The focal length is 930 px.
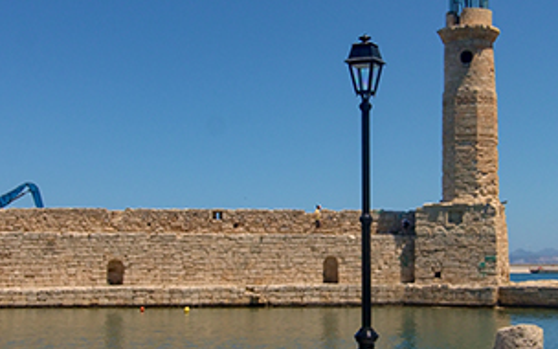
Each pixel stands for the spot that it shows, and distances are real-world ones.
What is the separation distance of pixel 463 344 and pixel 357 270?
35.4ft

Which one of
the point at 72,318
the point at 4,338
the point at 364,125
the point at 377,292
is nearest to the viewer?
the point at 364,125

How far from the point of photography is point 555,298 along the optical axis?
26.9 meters

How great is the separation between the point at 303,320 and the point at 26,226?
9.81 metres

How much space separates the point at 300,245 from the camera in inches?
1110

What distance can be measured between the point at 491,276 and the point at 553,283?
210 centimetres

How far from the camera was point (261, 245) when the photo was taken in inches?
1106

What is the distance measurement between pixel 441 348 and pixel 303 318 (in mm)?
6360

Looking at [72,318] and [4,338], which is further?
[72,318]

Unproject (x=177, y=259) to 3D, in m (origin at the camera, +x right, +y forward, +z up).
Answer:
(-3.05, 27.80, -2.57)

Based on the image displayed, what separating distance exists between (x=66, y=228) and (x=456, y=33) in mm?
13098

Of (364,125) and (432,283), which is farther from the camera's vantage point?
(432,283)

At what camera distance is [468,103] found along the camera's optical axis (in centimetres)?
2774

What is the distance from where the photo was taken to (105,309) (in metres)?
25.6

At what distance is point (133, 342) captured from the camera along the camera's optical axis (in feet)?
58.9

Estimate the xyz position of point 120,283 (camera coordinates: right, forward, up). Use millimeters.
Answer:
(-4908, 28705, -3395)

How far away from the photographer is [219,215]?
28638 mm

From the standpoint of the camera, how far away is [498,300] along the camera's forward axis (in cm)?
2702

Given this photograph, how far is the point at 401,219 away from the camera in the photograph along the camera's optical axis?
2926 centimetres

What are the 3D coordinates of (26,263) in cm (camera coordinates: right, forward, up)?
(-735, 2714, -261)

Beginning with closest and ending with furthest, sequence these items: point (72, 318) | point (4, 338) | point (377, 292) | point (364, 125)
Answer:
point (364, 125) < point (4, 338) < point (72, 318) < point (377, 292)

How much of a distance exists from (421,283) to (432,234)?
1.54 metres

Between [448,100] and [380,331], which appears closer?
[380,331]
